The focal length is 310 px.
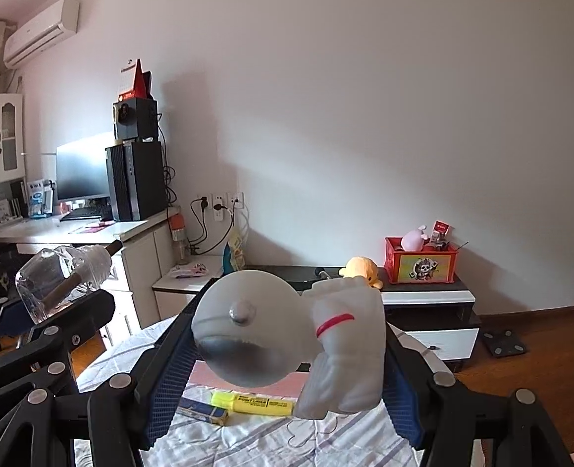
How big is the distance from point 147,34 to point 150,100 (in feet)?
1.69

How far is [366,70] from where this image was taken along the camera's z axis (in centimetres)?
129.0

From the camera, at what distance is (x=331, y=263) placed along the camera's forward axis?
5.061 ft

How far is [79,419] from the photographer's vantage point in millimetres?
56

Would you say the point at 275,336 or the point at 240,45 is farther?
the point at 240,45

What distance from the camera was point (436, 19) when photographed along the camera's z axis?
1161 mm

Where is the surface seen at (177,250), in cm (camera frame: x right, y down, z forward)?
(-56.1, 8.3, 149.0)

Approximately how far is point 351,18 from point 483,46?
0.73 meters

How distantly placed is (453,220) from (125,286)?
157.5cm

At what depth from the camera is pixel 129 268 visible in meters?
1.13

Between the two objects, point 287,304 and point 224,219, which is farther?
point 224,219

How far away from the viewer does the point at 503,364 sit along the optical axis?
1.17 m

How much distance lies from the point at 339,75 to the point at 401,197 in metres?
0.66

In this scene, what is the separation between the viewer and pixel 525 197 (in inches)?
51.48

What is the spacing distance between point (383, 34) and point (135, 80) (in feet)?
3.98

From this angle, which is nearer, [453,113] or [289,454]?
[289,454]

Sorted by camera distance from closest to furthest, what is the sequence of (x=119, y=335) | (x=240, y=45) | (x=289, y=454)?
(x=289, y=454), (x=119, y=335), (x=240, y=45)

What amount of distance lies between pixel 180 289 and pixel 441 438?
4.342 ft

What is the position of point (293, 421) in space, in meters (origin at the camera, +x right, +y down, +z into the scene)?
(0.009, 0.217, 0.307)

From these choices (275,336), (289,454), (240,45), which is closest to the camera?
(275,336)

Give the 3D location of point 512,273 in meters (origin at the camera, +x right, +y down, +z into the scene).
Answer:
(1.320, 0.222, 1.419)

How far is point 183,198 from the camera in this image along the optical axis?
155.5 cm

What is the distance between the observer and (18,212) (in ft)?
5.55
